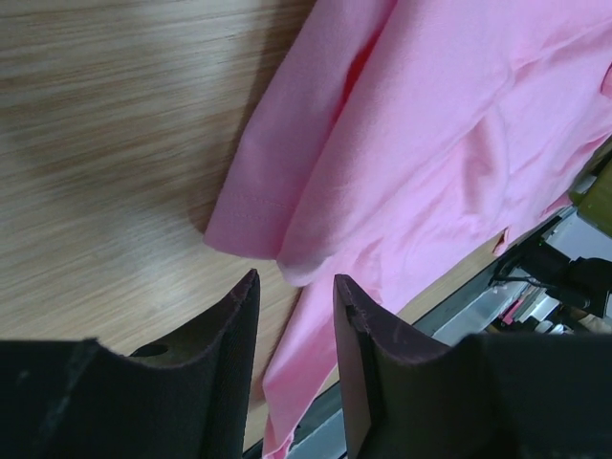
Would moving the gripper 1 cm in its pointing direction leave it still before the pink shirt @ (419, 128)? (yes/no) yes
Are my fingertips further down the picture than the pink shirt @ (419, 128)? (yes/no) yes
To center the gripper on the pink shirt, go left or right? right
